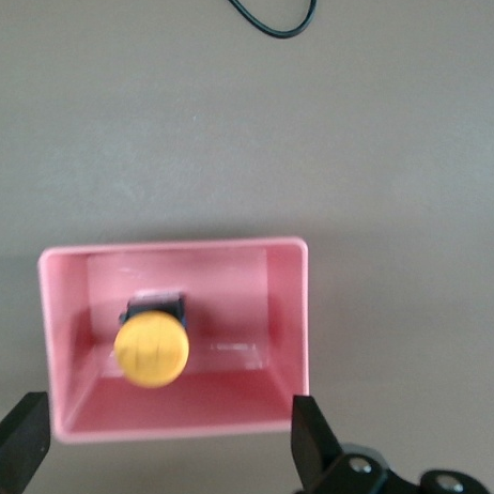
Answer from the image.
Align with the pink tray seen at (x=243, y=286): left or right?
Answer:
right
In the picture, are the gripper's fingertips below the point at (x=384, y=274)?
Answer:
yes
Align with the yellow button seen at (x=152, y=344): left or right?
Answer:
left
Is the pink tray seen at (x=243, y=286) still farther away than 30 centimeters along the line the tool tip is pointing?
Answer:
no
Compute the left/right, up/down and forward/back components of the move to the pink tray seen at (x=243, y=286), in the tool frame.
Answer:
1.6 inches to the right, 0.9 inches up, 5.3 inches forward
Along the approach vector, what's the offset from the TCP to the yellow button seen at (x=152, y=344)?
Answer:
2.1 inches
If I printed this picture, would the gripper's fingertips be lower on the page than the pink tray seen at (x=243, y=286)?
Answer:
yes
